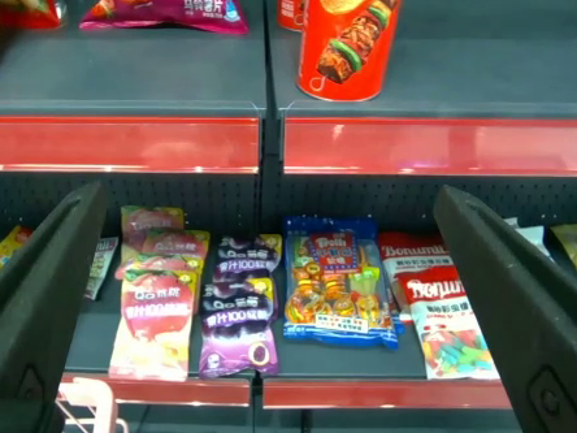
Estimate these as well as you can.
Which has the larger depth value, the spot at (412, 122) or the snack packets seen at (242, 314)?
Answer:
the snack packets seen at (242, 314)
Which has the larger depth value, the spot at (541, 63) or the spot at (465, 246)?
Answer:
the spot at (541, 63)
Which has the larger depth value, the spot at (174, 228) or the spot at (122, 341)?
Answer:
the spot at (174, 228)
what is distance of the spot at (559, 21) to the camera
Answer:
468 mm
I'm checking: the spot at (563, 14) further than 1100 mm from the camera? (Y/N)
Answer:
N
